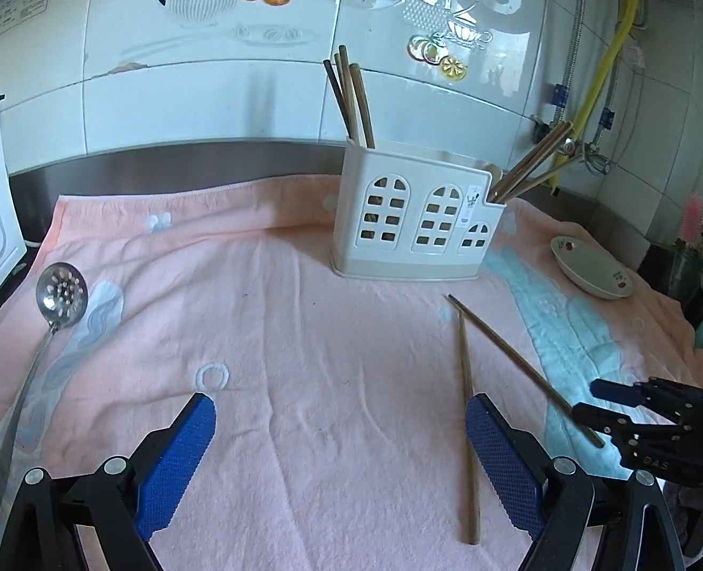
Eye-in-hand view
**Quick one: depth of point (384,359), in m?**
Close to 0.268 m.

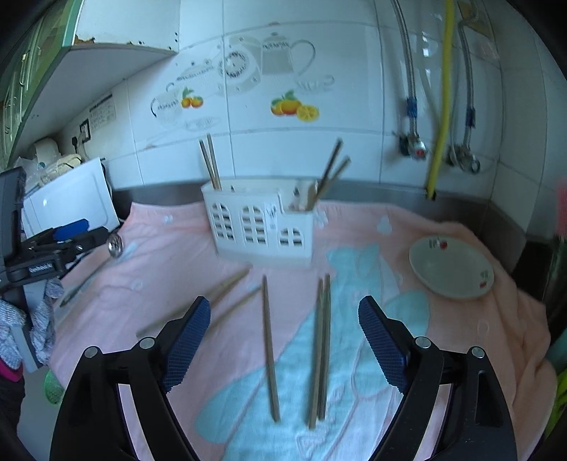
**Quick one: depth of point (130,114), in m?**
Close to 0.437 m.

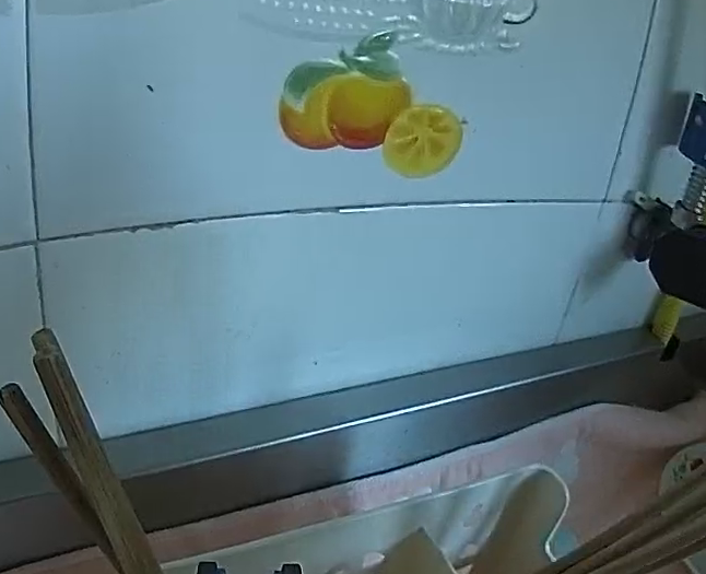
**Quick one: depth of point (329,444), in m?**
Close to 0.350 m.

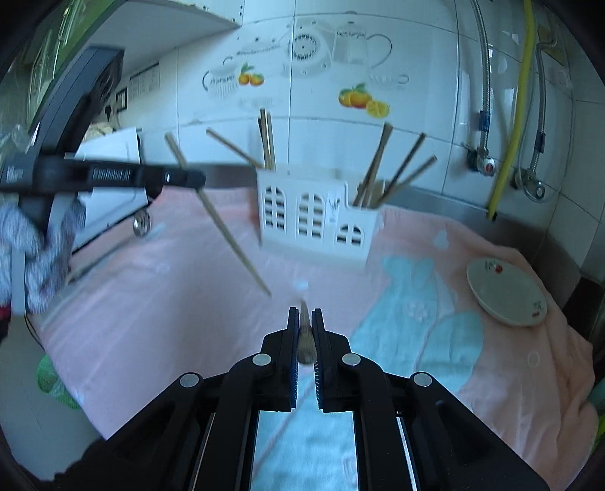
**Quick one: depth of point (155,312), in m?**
Close to 0.269 m.

